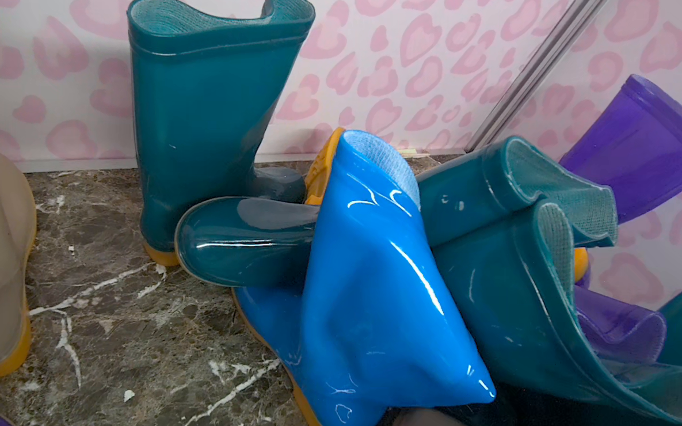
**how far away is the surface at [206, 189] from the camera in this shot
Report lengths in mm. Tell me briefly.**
The surface at [206, 189] has a depth from the camera of 386 mm.

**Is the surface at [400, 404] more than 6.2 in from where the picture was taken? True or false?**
True

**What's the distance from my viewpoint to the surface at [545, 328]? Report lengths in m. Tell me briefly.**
The surface at [545, 328] is at a depth of 0.228 m.

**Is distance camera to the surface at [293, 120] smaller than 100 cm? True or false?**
True

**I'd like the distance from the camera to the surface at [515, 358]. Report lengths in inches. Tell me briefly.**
The surface at [515, 358] has a depth from the camera of 9.9 in.

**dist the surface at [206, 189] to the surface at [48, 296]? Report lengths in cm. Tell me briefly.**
The real-world distance between the surface at [206, 189] and the surface at [48, 296] is approximately 19.3 cm.

